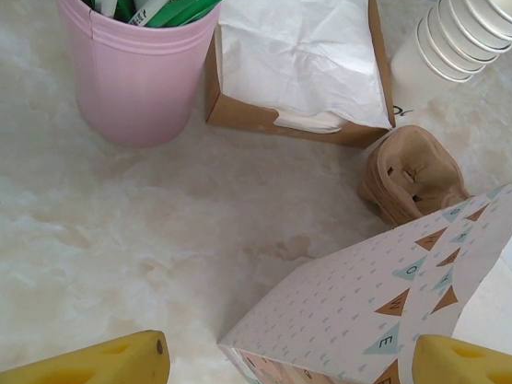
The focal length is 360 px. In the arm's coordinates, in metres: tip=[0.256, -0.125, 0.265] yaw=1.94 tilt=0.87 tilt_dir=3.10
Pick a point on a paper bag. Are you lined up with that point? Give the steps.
Paper bag: at (309, 354)
Where the gripper would land if lowered vertically: (165, 342)
Error right in the image ≈ 0.040 m
Error up in the image ≈ -0.004 m
Image right, in the arm's axes = (cos(yaw), sin(yaw)) = (cos(1.94), sin(1.94)) = (-0.361, 0.933)
Image up, in the arm's axes = (-sin(yaw), cos(yaw)) = (-0.933, -0.361)
Move = error right · image right + error up · image up = 0.040 · (-0.361, 0.933) + (-0.004) · (-0.933, -0.361) = (-0.011, 0.039) m
New position = tip + move = (0.256, -0.125) + (-0.011, 0.039) = (0.245, -0.086) m
Distance to move = √((-0.011)² + 0.039²) = 0.041 m
Lined up (within 0.02 m)? 0.041 ≥ 0.02, so no
